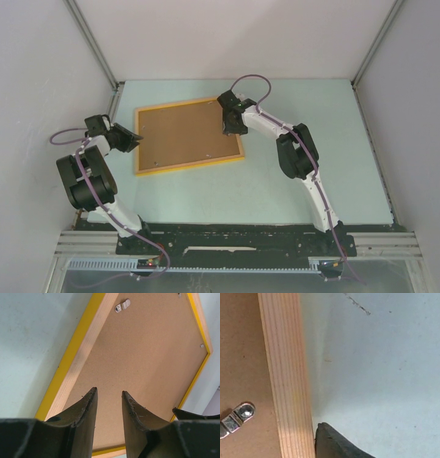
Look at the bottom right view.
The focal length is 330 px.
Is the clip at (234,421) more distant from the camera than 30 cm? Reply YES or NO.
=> NO
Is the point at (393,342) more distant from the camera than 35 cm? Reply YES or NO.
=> NO
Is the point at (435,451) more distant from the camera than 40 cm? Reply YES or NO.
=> NO
